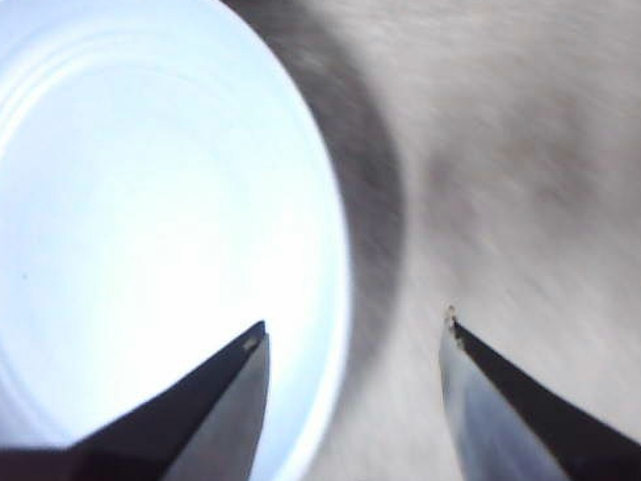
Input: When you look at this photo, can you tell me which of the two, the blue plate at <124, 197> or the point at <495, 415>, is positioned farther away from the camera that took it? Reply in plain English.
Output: In this photo, of the blue plate at <124, 197> and the point at <495, 415>, the more distant one is the blue plate at <124, 197>.
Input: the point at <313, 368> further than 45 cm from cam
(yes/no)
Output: No.
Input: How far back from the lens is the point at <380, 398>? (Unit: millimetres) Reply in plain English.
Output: Seen from the camera, the point at <380, 398> lies at a depth of 186 mm.
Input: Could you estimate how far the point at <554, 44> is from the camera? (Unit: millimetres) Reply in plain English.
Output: The distance between the lens and the point at <554, 44> is 160 mm.
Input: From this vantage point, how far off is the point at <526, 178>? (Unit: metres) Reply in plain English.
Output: Along the camera's viewing axis, the point at <526, 178> is 0.164 m out.
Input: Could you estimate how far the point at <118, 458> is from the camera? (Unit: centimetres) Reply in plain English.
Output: The estimated depth of the point at <118, 458> from the camera is 6.7 cm.
